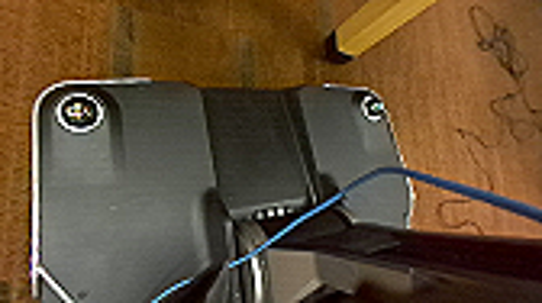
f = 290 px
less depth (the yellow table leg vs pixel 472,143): the yellow table leg
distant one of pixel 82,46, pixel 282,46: pixel 282,46
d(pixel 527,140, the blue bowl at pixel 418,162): no blue bowl in view
